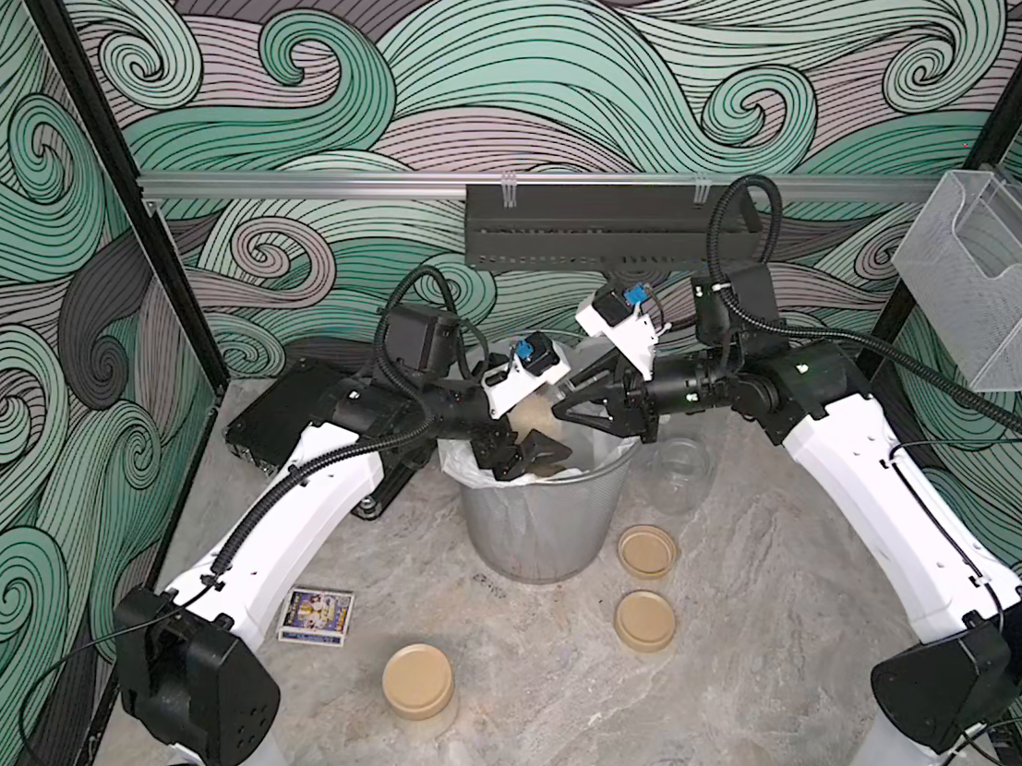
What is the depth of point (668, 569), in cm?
98.0
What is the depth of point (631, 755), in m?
0.823
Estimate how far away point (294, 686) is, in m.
0.881
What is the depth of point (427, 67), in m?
0.869
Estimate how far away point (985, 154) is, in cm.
91.9
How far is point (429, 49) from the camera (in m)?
0.851
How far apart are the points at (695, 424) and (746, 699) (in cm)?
47.8
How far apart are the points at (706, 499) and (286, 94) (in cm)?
83.9
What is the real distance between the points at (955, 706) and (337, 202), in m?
0.962
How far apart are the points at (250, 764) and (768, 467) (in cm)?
89.2
